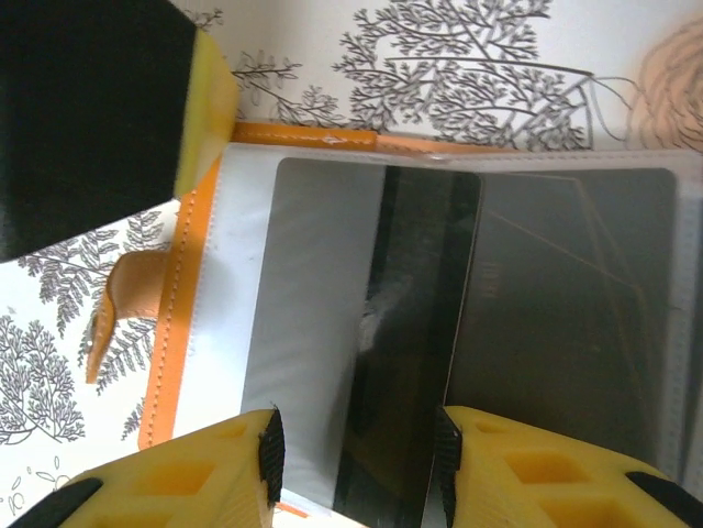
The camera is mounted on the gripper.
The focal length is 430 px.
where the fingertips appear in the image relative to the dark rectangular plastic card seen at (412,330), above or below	Below.
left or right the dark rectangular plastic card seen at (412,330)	Right.
